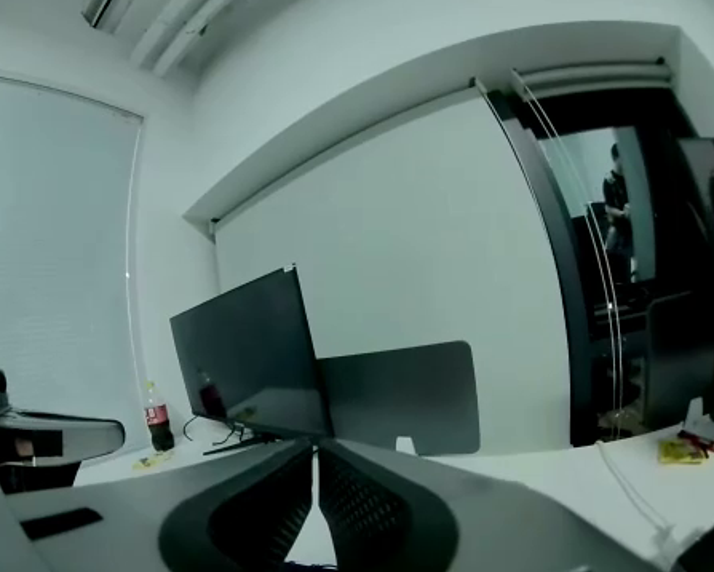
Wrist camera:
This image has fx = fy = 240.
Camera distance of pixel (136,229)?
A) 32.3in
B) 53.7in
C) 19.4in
A)
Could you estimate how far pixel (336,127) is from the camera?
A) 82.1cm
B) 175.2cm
A)
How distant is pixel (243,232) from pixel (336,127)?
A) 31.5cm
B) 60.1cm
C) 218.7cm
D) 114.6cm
B)
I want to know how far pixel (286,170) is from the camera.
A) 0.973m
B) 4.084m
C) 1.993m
A)
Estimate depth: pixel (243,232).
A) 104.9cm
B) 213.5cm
A)
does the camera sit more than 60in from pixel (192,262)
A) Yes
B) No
B)
